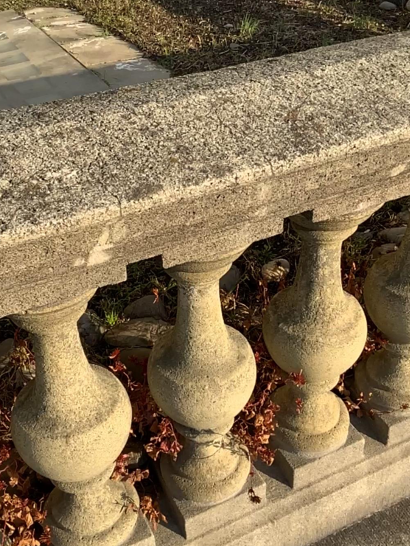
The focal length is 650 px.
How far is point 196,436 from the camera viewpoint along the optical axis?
1.29 meters

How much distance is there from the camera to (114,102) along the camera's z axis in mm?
897

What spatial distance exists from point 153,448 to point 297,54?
858 millimetres

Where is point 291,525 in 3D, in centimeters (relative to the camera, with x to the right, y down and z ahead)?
(19, 56, 144)

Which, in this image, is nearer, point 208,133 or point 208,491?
point 208,133

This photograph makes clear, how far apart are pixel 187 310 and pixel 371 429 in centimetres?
62

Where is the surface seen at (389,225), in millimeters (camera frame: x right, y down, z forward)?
(576, -149, 2034)

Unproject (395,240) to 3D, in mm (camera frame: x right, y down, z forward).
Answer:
(569, -97, 1949)

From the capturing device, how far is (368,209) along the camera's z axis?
110cm

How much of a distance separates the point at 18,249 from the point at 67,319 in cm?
27

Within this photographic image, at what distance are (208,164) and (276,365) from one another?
0.62 meters

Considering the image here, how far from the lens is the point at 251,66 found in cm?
100

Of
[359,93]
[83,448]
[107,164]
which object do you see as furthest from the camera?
[83,448]

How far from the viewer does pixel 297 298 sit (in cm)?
125

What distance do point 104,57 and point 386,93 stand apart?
312 centimetres

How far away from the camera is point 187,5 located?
4580 millimetres

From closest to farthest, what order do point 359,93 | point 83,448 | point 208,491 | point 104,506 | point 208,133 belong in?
point 208,133, point 359,93, point 83,448, point 104,506, point 208,491

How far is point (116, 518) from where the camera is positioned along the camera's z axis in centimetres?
124

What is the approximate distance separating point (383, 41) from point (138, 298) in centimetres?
98

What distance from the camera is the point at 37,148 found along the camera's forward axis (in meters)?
0.80

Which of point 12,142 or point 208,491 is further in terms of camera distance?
point 208,491

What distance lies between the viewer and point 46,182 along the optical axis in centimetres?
75

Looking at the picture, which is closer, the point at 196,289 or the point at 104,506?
the point at 196,289
